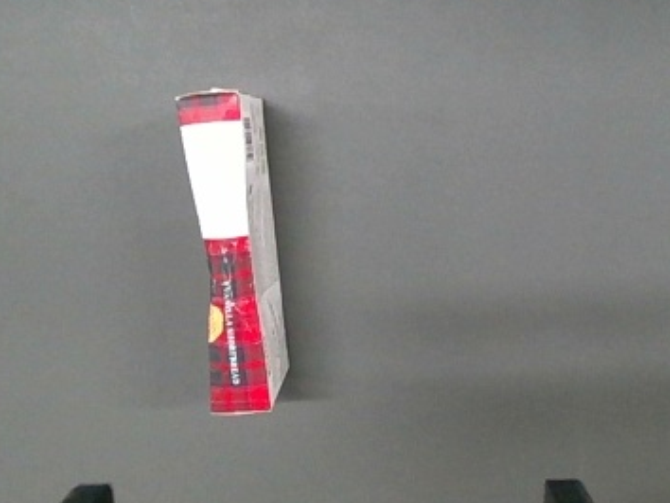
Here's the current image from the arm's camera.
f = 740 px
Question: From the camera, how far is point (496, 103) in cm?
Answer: 51.1

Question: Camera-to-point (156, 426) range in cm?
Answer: 57.3

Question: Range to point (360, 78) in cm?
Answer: 51.3

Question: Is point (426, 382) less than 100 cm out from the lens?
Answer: yes

